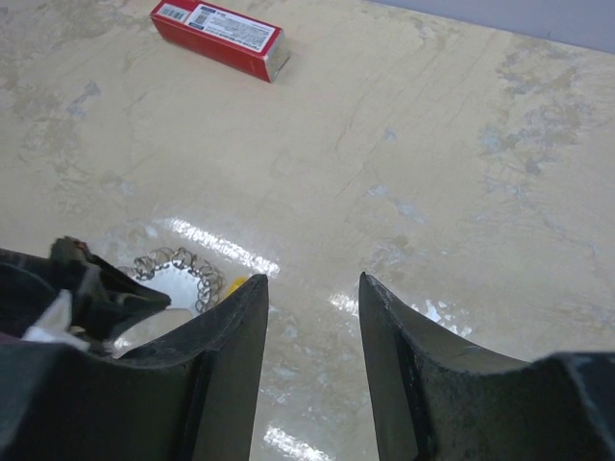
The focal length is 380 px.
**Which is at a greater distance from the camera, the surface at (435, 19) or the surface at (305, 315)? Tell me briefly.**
The surface at (435, 19).

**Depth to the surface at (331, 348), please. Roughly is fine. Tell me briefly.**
0.38m, roughly.

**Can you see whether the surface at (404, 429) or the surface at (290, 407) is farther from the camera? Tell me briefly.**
That's the surface at (290, 407).

